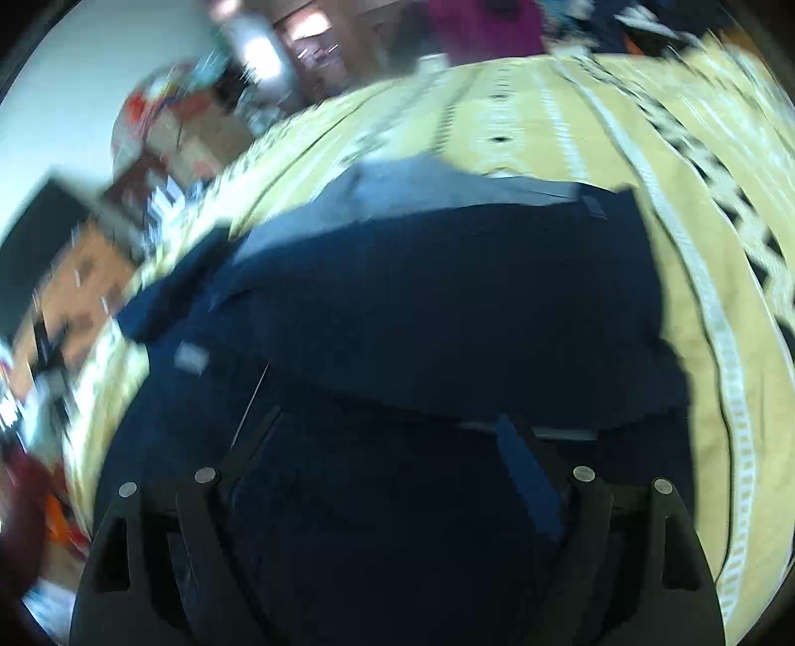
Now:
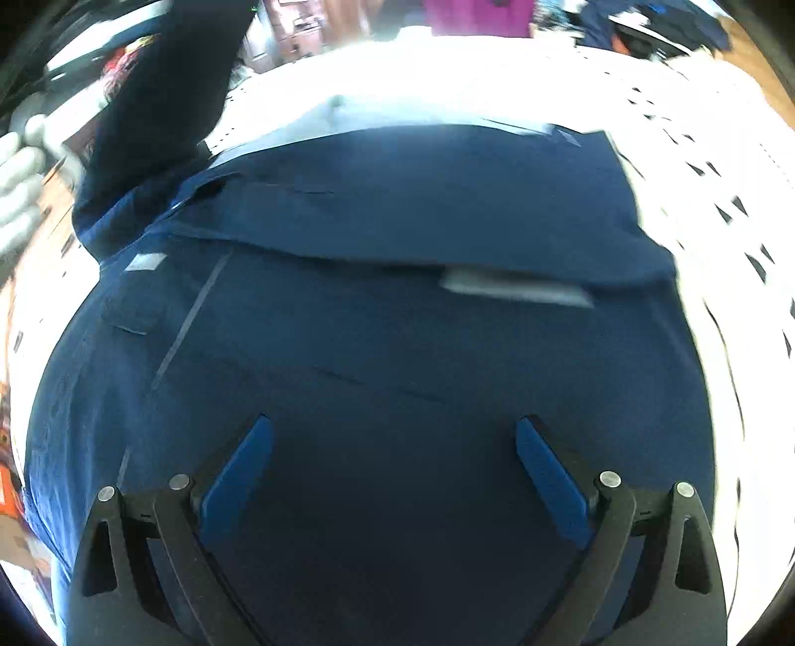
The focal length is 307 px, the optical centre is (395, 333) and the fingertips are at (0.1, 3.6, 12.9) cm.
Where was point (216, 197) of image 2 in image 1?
[246, 303]
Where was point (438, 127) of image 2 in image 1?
[460, 212]
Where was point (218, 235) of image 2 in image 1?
[253, 352]
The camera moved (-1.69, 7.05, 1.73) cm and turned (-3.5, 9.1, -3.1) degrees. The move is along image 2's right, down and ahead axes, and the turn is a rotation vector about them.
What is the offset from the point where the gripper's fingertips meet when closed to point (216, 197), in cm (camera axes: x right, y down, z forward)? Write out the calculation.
In image 1: (246, 303)
Lens distortion: too large to triangulate
Depth by eye ≈ 22.7 cm
Right of the camera ≈ -16.5 cm
Down from the camera ≈ -12.5 cm
From the fingertips = (right, down, depth) - fingertips = (-16.5, -12.5, 22.7) - (0.1, 3.6, 12.9) = (-16.6, -16.1, 9.8) cm
Between the fingers? no
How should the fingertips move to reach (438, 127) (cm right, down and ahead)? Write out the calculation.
In image 1: (460, 212)
Lens distortion: too large to triangulate
Depth by eye ≈ 21.7 cm
Right of the camera ≈ 3.6 cm
Down from the camera ≈ -17.5 cm
From the fingertips = (right, down, depth) - fingertips = (3.6, -17.5, 21.7) - (0.1, 3.6, 12.9) = (3.5, -21.1, 8.8) cm
Between the fingers? no
